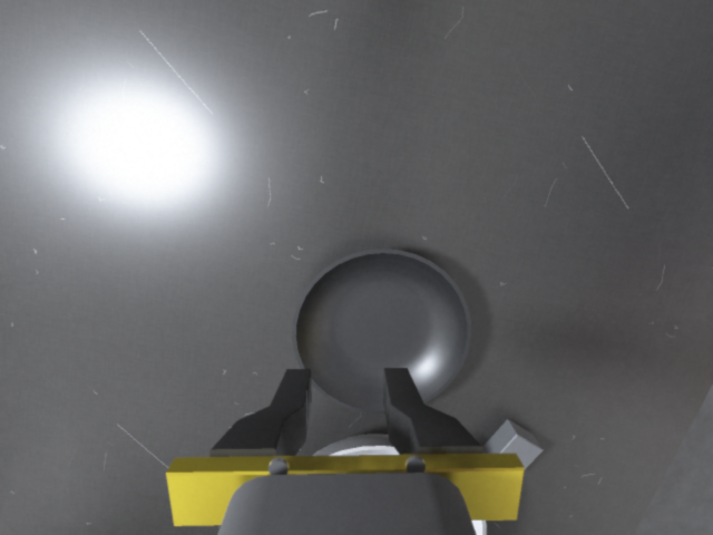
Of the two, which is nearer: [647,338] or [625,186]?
[625,186]

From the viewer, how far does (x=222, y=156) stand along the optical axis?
26.0 cm

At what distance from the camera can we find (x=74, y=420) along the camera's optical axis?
0.32 meters

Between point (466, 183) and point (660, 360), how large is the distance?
220mm

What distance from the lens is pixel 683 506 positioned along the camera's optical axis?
137.3cm

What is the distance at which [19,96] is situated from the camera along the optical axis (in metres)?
0.25

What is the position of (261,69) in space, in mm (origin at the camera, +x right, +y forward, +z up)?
(-63, 245, 131)

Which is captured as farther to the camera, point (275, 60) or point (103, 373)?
point (103, 373)

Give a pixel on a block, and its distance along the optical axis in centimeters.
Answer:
(514, 443), 29.8 centimeters

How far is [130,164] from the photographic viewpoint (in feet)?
0.85

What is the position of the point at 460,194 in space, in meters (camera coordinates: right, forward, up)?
(0.075, 0.267, 0.053)

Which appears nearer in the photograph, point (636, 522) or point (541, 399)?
point (541, 399)

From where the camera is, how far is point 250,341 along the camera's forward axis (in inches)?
11.66

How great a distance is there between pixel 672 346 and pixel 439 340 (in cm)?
19.1

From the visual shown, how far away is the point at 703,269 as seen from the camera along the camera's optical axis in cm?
28.2

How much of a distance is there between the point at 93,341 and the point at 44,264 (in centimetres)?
6.8

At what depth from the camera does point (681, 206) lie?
27.0 cm

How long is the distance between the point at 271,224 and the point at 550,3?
0.23 m
